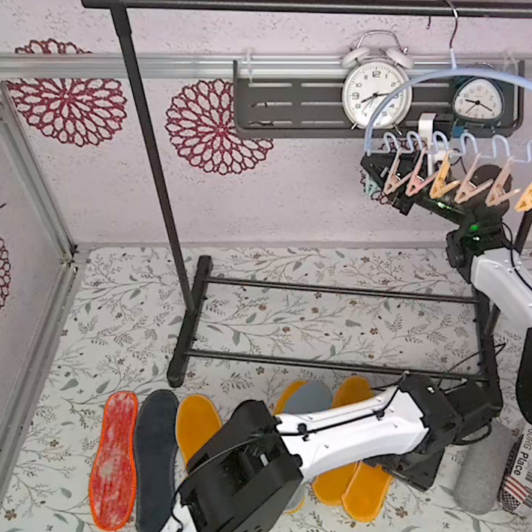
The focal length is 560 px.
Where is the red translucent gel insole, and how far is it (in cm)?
(114, 472), 90.2 cm
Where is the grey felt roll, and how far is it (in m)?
(479, 466), 0.883 m
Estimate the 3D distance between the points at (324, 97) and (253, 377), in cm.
50.8
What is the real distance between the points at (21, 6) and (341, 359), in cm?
79.2
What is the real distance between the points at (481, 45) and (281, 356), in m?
0.645
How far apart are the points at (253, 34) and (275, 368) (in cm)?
57.8
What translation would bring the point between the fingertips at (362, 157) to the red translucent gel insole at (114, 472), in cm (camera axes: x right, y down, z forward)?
-39.8, 50.2, 2.9
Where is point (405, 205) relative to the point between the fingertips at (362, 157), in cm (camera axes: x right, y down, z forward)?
6.2, 8.0, -2.6
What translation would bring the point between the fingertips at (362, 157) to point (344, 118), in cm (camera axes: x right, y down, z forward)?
-2.5, -8.3, 6.8
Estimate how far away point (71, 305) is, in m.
1.143
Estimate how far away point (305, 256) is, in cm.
122.2
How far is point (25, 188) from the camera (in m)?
1.113
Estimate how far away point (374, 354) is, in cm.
106.4
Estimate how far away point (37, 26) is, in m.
0.905
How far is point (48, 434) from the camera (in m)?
0.959
